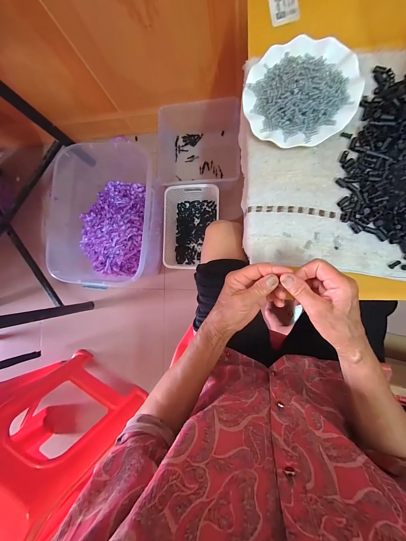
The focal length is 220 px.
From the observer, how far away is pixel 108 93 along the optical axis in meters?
0.768

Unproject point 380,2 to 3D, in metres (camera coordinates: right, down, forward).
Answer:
(0.299, -0.452, 0.370)

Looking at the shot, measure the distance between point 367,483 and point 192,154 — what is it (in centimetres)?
102.1

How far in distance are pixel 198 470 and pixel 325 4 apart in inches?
28.70

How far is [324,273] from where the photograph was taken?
28.3 centimetres

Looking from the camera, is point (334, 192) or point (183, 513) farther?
point (334, 192)

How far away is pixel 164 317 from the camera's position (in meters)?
0.931

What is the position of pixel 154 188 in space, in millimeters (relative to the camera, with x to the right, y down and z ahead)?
(-184, -308, 828)

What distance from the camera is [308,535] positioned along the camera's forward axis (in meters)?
0.175

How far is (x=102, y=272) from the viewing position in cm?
90.8

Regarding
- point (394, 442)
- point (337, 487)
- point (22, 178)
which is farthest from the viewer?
point (22, 178)

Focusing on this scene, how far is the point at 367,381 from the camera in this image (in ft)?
0.903

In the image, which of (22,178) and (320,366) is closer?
(320,366)

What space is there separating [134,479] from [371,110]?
608 millimetres

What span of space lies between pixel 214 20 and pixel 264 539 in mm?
906

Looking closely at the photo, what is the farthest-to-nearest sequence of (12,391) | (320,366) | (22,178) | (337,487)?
(22,178), (12,391), (320,366), (337,487)

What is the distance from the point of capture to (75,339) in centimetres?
105.6

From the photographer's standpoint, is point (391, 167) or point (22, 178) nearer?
point (391, 167)

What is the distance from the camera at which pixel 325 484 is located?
0.743ft

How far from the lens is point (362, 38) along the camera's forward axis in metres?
0.380

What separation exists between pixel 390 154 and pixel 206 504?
1.698 ft

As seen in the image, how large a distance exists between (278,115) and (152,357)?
0.887 m

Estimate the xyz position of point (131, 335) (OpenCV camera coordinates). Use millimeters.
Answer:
(-317, 287, 967)
